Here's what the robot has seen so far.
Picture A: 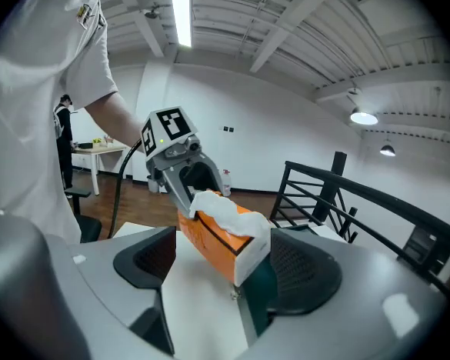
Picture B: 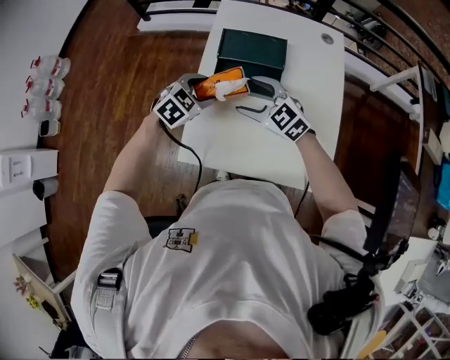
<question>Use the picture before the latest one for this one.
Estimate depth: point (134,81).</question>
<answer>157 centimetres</answer>
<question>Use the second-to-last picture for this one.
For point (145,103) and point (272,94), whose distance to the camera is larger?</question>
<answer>point (272,94)</answer>
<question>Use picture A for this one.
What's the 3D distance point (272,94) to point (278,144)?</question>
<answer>115 centimetres</answer>
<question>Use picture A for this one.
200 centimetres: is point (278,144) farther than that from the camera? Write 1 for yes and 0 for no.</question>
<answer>1</answer>
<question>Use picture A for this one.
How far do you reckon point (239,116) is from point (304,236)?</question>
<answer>257 centimetres</answer>
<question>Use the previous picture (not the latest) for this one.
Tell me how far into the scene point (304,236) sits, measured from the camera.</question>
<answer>6 centimetres</answer>
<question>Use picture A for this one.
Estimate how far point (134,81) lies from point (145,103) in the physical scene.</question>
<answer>74 centimetres</answer>
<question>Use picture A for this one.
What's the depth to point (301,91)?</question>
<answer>212 centimetres</answer>
